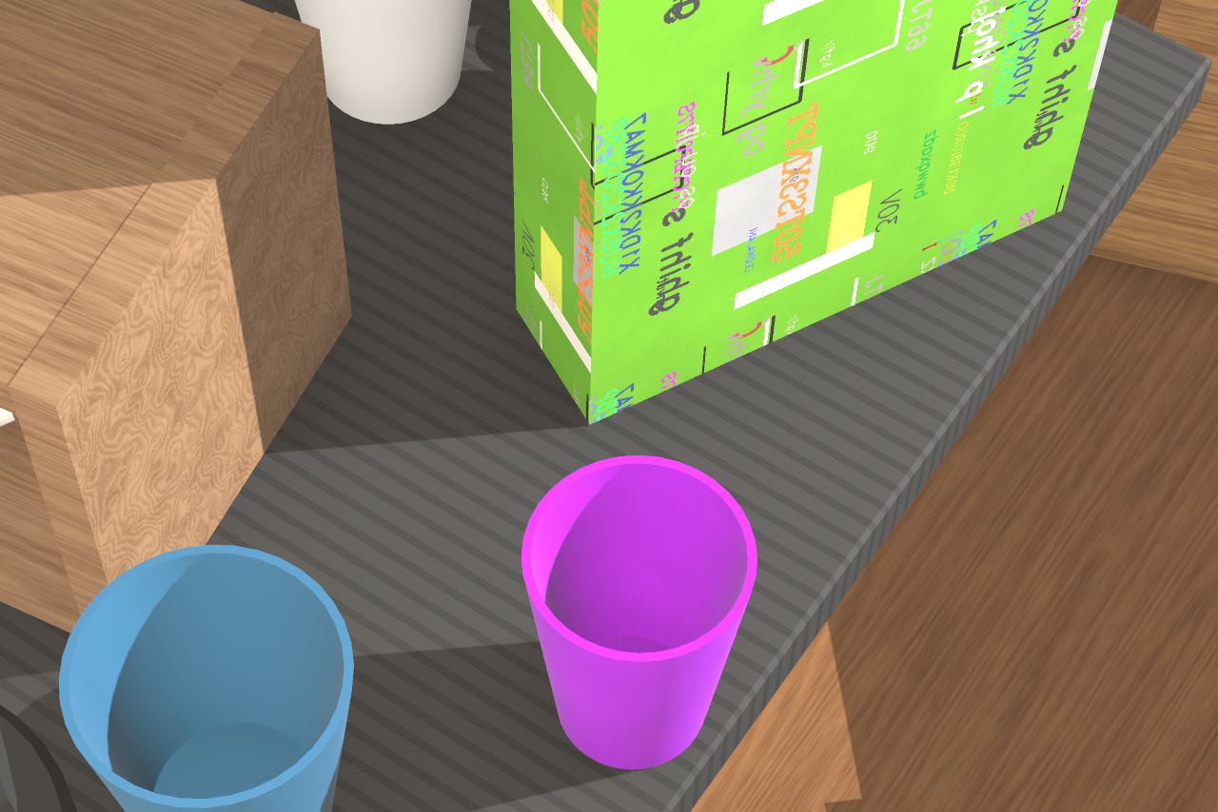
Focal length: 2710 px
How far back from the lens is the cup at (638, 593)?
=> The depth is 92.0 cm.
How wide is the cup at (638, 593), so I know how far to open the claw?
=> Somewhere near 6.9 cm.
